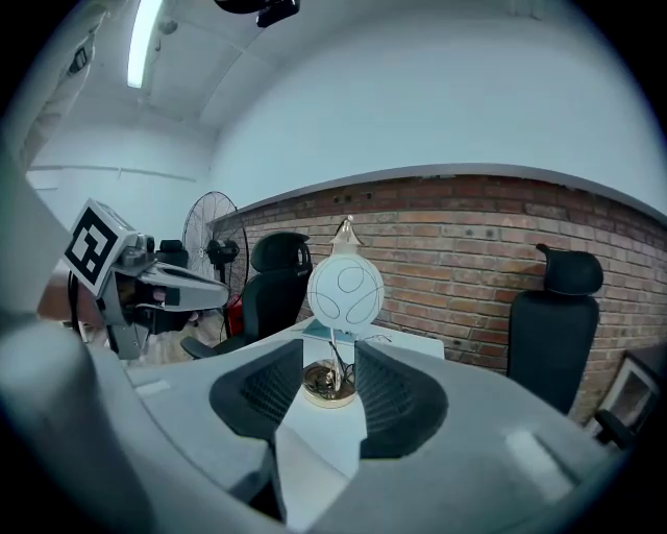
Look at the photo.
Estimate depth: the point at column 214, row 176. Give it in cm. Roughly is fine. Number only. 179
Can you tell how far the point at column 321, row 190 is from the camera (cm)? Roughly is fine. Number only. 90
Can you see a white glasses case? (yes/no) no
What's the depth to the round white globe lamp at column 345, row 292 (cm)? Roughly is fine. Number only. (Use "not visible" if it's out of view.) 21
